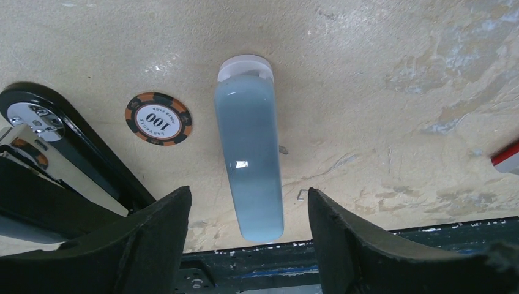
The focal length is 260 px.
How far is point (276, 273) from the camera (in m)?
0.327
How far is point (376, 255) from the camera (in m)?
0.062
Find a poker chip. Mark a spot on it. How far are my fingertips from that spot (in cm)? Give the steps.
Where the fingertips would meet: pixel (249, 192), depth ≈ 14.8 cm
Poker chip: pixel (157, 116), depth ≈ 16.1 cm
Ahead = object depth − fingertip depth = 16.1 − 14.8 = 1.3 cm
Right of the fingertips ≈ -5.7 cm
Down from the fingertips ≈ -4.5 cm
Distance = √(ahead² + right² + down²) = √(1.3² + (-5.7)² + (-4.5)²) = 7.4 cm
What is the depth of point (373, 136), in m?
0.182
